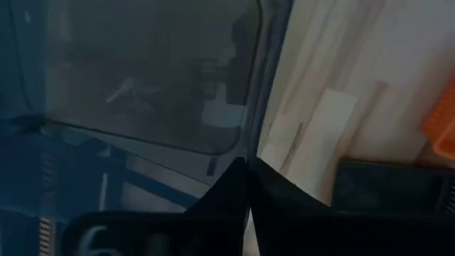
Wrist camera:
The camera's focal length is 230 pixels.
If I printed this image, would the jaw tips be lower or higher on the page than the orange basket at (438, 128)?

lower

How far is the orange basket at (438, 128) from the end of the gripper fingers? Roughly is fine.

around 10 inches

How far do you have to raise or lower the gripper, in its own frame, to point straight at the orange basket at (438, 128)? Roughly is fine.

1 inch down

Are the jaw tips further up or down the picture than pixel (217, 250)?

up

